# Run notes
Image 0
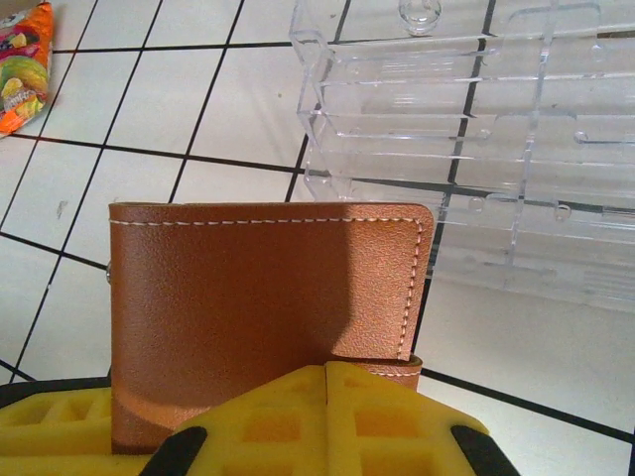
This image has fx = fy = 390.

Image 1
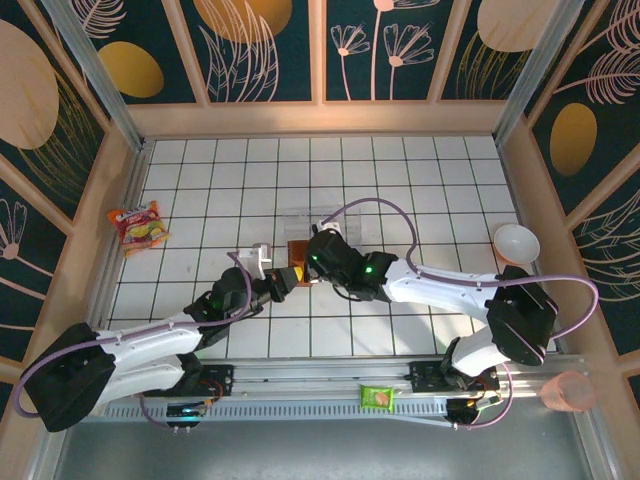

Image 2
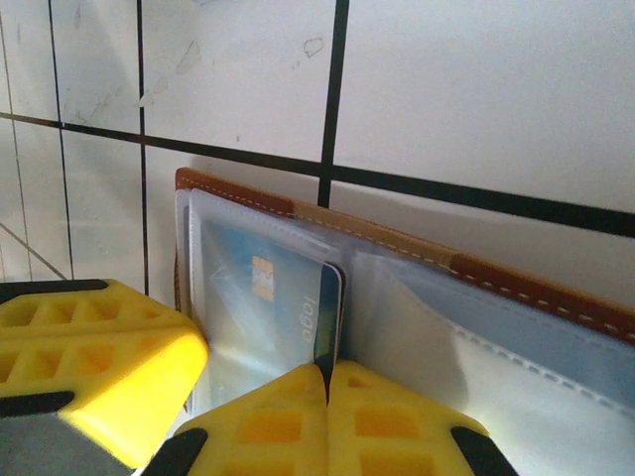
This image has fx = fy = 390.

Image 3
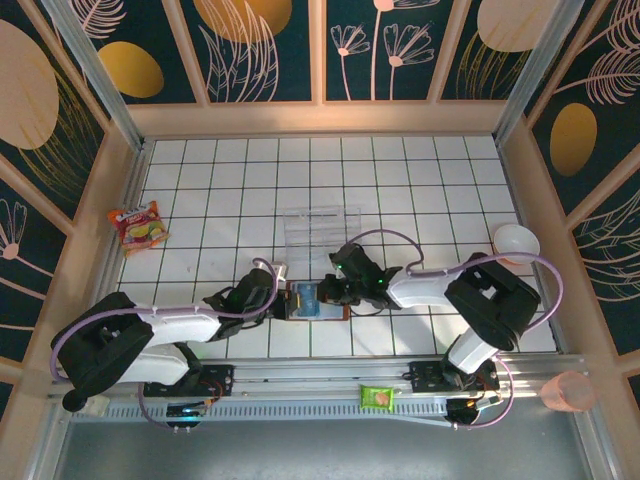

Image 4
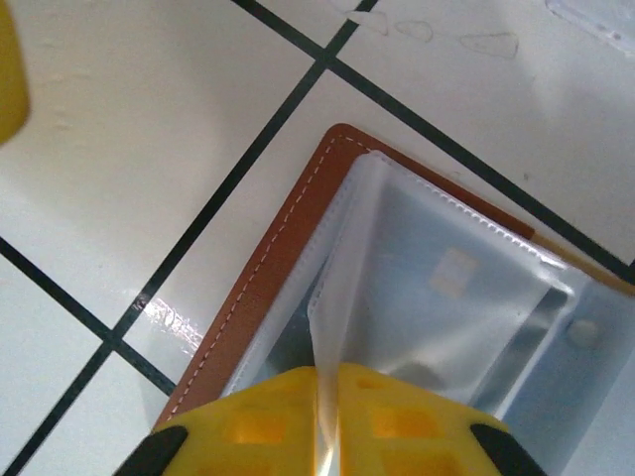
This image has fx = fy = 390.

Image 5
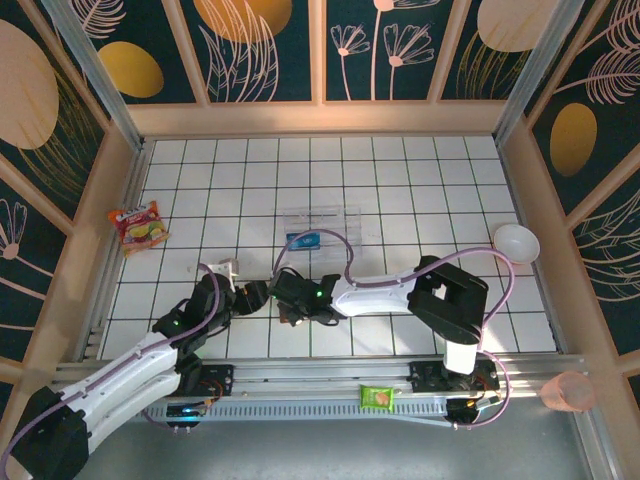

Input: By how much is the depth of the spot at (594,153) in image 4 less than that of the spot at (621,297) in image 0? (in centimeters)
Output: 7.6
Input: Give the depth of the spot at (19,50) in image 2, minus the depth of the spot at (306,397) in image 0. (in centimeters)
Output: 17.6
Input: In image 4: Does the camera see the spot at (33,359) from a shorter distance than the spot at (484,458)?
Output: No.
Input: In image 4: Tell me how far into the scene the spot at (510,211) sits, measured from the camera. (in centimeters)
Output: 10.3
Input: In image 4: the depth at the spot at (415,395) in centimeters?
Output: 7.3
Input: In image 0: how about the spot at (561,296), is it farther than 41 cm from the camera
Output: No.
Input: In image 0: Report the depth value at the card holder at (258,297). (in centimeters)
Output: 8.6
